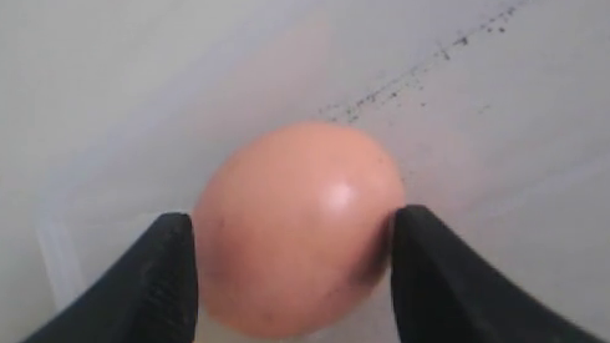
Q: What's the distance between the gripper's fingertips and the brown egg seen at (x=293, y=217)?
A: about 0.008m
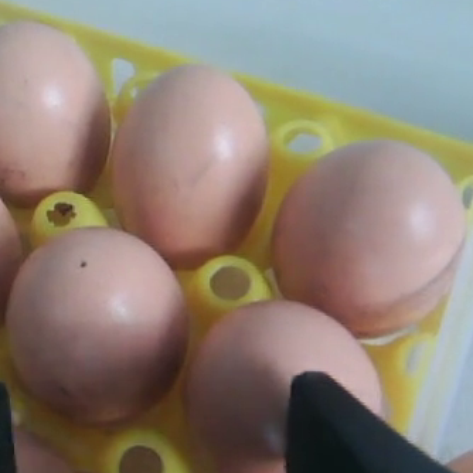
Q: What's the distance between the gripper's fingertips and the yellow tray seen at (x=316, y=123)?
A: about 0.103m
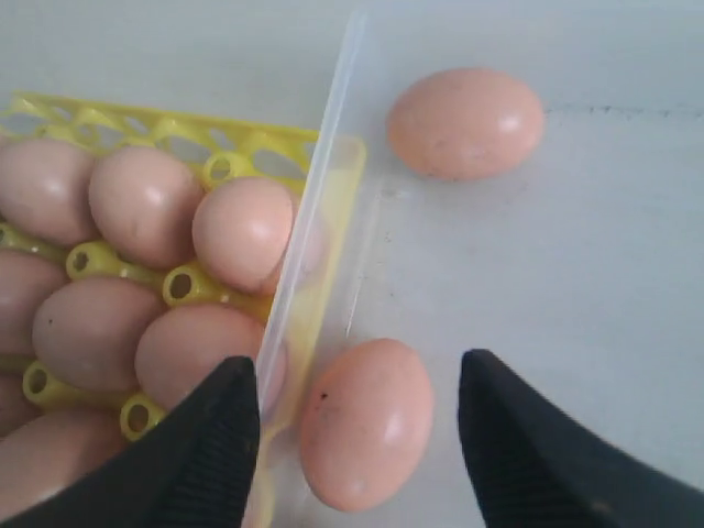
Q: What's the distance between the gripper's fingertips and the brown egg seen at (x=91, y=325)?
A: about 0.102m
